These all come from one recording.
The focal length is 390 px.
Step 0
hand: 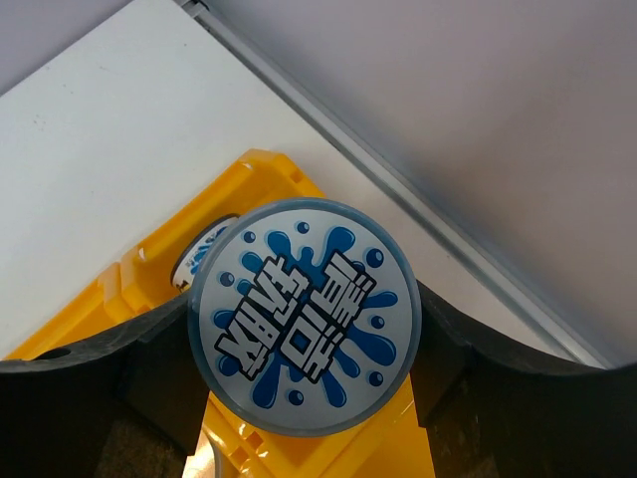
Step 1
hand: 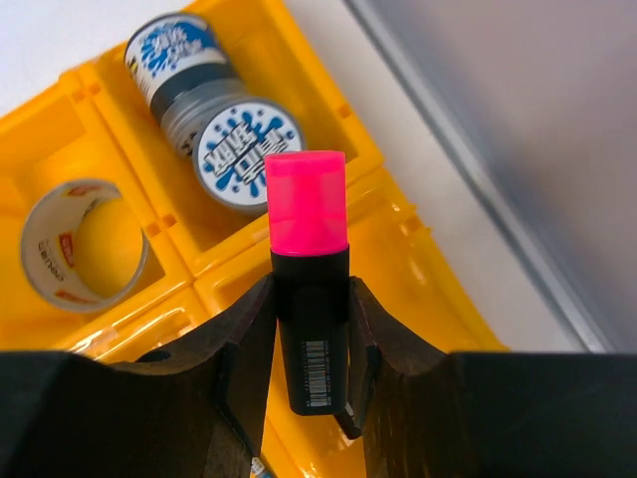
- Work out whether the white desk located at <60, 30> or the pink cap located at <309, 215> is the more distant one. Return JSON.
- {"value": "white desk"}
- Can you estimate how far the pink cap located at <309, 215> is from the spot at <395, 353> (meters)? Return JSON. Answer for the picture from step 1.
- {"value_m": 0.058}
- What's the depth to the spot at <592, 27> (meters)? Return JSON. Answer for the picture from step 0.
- {"value_m": 0.151}
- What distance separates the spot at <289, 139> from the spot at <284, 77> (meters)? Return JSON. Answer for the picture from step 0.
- {"value_m": 0.087}
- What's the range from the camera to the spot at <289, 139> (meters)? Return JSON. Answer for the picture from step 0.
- {"value_m": 0.321}
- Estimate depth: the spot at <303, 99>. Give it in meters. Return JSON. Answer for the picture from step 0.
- {"value_m": 0.353}
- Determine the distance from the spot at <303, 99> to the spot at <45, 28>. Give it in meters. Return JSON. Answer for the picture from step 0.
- {"value_m": 0.221}
